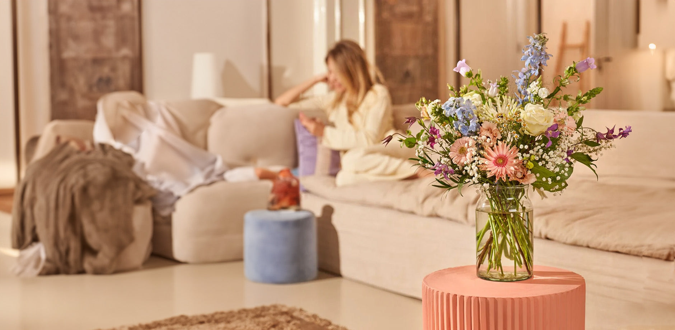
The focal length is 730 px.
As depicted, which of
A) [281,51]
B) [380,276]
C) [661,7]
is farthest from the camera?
[281,51]

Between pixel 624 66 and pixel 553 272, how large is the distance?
13.4ft

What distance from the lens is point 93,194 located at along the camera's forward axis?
3537 mm

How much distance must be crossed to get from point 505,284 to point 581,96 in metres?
0.47

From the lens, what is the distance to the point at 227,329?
257 cm

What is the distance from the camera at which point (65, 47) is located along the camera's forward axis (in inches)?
231

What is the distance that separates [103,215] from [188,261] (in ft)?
1.66

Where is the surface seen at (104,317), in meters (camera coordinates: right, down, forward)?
(-0.90, 0.59, 2.80)

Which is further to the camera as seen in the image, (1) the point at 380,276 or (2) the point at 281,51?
(2) the point at 281,51

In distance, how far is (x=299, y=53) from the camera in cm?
650

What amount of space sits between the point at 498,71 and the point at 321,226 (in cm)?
378

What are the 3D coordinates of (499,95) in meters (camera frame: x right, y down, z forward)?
(0.37, -0.16, 1.67)

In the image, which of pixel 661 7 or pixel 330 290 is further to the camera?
pixel 661 7

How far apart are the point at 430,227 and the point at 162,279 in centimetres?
135

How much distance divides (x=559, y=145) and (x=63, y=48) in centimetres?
510

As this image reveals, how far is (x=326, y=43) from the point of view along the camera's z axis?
6426 mm

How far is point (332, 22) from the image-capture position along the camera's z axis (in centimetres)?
643

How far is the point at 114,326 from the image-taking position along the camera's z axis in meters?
2.67

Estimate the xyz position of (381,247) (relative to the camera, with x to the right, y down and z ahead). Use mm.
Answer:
(188, 355, 3129)

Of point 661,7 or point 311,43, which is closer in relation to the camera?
point 661,7

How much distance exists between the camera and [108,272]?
3.55 meters

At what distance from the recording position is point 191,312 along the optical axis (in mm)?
2850

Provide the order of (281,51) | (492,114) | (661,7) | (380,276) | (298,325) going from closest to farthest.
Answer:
(492,114) → (298,325) → (380,276) → (661,7) → (281,51)
